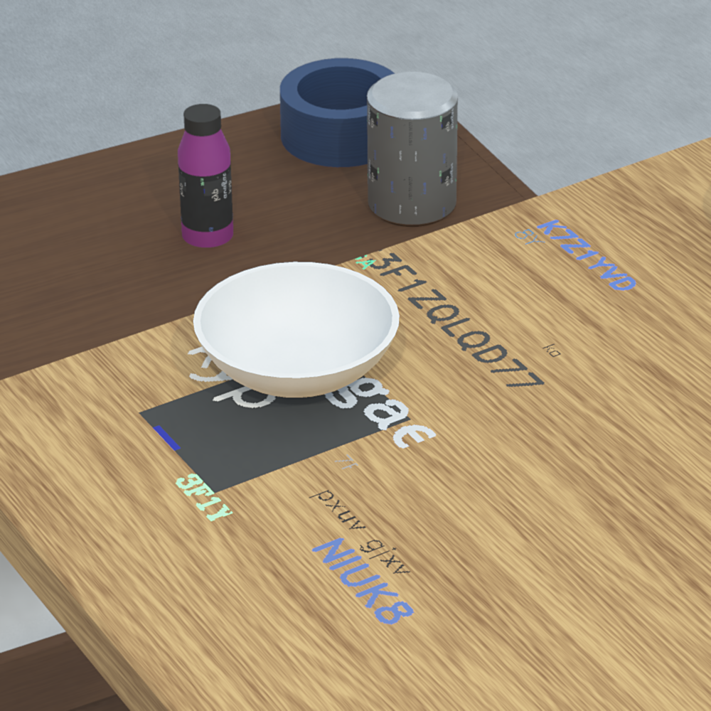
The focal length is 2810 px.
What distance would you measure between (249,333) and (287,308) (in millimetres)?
22

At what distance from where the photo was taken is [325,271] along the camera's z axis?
4.157ft

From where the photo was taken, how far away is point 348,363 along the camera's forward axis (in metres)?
1.245

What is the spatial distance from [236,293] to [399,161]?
3.430 ft

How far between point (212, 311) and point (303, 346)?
4.4 cm

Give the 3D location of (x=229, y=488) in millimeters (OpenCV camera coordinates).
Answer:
(-53, 56, 1178)

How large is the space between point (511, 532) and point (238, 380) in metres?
0.144

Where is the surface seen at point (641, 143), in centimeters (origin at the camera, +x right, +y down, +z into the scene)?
(33.2, -24.6, 325.9)

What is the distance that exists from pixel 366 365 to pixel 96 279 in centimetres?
108.6

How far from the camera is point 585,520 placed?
1158mm

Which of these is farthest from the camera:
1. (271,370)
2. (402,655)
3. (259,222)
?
(259,222)

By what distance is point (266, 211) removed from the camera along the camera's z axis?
2355 mm

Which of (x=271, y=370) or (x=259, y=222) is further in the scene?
(x=259, y=222)

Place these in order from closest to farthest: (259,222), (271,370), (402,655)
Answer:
(402,655) < (271,370) < (259,222)

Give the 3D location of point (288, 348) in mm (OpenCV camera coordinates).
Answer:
(-30, -3, 1255)

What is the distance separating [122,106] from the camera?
334.0cm

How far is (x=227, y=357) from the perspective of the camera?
4.070ft

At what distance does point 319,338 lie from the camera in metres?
1.261

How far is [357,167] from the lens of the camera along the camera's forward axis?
241.2 cm

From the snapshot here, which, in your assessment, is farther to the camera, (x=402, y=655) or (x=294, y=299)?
(x=294, y=299)

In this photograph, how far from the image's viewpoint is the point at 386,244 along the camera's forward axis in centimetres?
231.2

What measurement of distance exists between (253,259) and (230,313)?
103.9 cm

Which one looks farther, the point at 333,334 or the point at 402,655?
the point at 333,334
